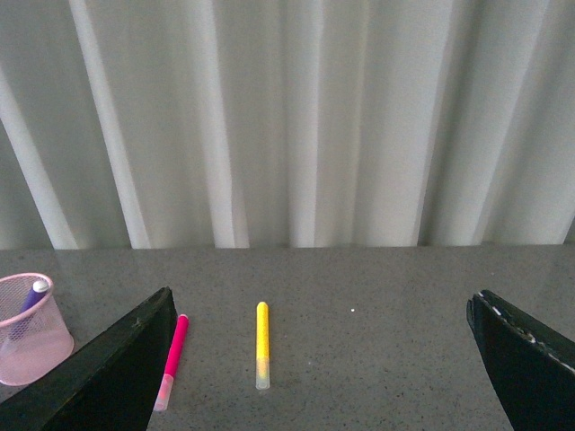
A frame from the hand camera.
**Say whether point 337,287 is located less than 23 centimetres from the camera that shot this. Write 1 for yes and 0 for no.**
0

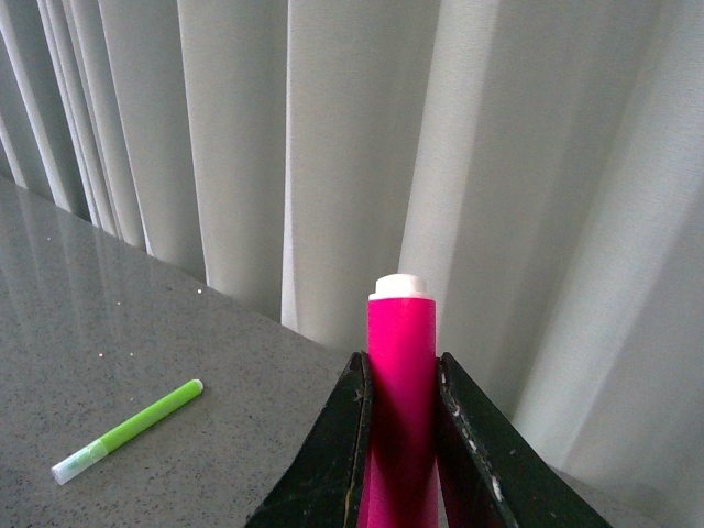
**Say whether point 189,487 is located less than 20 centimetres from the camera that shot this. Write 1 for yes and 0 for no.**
0

